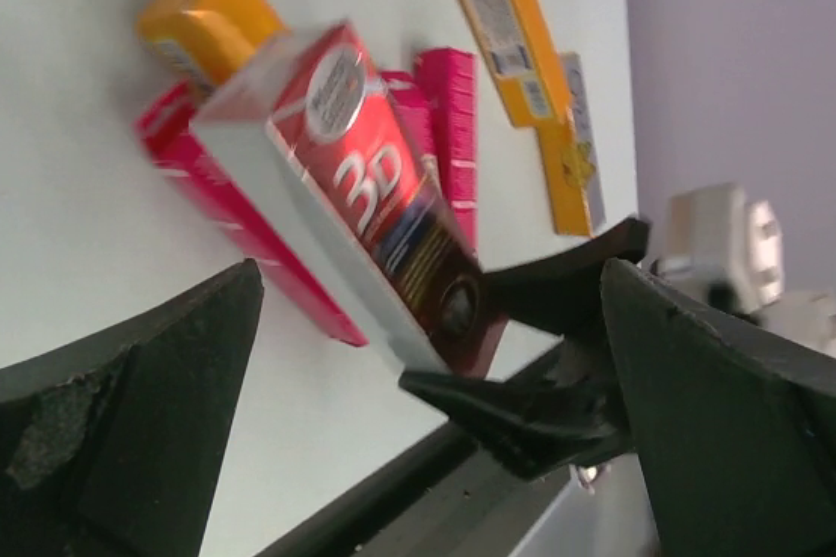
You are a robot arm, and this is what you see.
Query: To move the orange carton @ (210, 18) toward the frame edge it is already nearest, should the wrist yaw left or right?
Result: Right.
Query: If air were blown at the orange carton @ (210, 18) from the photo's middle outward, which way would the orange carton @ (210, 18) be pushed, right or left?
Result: Left.
